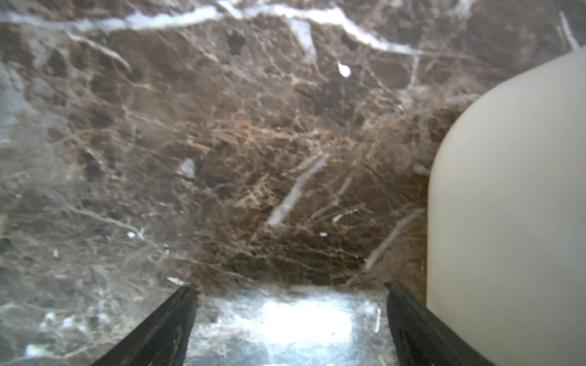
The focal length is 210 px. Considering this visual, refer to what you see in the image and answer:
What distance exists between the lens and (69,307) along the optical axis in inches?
3.67

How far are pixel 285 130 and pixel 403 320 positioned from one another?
89 mm

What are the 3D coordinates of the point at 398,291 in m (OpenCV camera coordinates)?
(0.047, 0.044, 0.089)

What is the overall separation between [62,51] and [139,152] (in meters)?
0.048

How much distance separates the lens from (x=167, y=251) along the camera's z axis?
0.094m

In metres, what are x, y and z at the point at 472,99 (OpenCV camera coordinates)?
(0.090, -0.038, 0.101)

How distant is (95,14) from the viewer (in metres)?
0.084

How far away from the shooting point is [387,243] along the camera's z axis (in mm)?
104

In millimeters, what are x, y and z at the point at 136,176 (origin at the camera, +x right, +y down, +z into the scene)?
(-69, -3, 91)

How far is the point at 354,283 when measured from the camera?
104mm

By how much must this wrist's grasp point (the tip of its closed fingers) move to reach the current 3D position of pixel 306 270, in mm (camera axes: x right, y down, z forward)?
(8, -10, 7)

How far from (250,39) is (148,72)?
0.045 meters

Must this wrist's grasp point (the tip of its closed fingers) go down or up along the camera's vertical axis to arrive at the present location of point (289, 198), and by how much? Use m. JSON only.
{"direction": "up", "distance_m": 0.044}

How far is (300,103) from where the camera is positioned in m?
0.094

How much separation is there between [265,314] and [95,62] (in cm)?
12.9

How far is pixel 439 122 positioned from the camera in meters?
0.101

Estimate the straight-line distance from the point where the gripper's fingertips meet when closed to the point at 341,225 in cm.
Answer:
4.1

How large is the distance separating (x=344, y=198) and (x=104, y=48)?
0.397 ft

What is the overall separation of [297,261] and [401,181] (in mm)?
63

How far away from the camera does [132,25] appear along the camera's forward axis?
86 millimetres

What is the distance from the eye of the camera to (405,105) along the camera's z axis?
99mm

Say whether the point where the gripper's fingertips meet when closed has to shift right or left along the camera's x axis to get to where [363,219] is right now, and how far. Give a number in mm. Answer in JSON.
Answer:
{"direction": "right", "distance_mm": 37}
